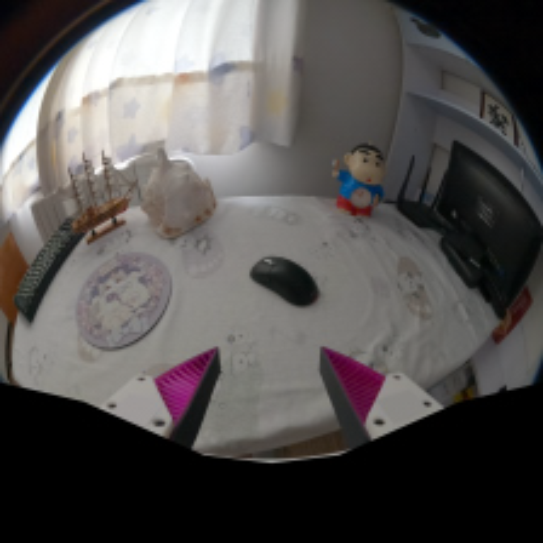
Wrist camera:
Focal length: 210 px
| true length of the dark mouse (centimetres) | 11 |
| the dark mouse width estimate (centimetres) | 5 |
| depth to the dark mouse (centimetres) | 36 |
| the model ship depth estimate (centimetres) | 38 |
